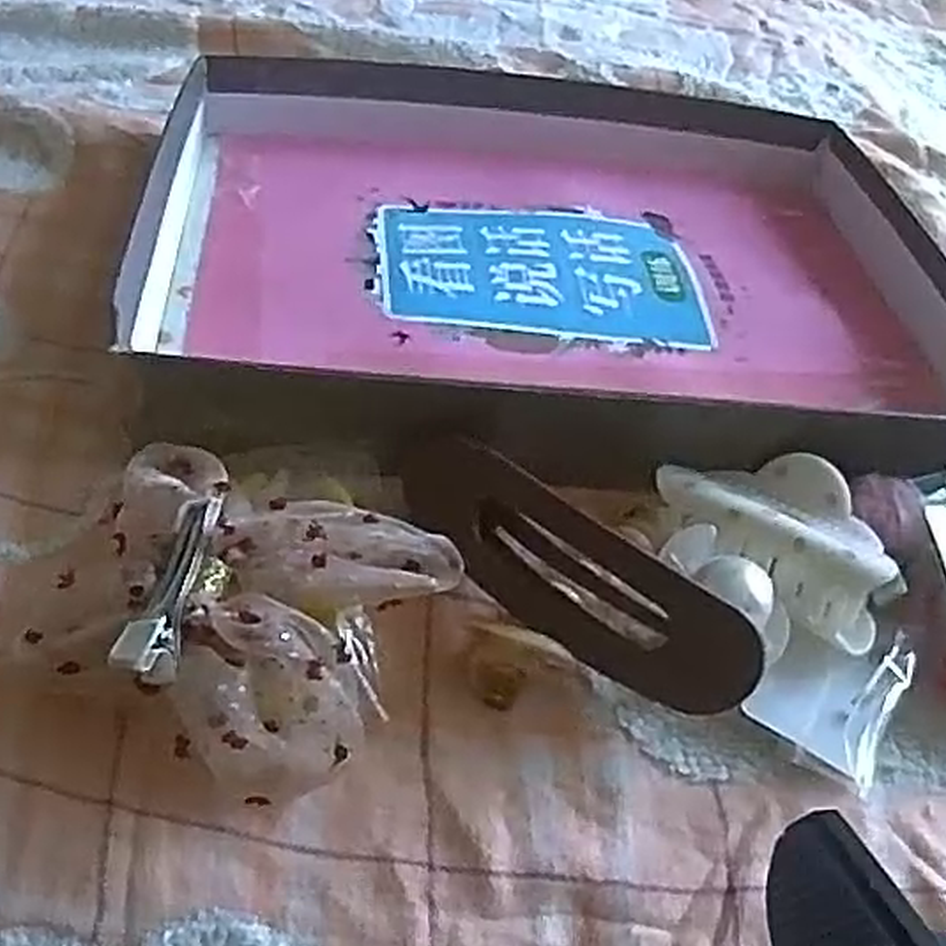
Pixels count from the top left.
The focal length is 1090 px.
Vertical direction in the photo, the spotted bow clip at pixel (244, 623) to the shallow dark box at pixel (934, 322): up.
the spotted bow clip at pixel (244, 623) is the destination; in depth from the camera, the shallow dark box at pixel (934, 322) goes closer
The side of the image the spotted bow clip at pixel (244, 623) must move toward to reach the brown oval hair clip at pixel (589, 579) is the right.
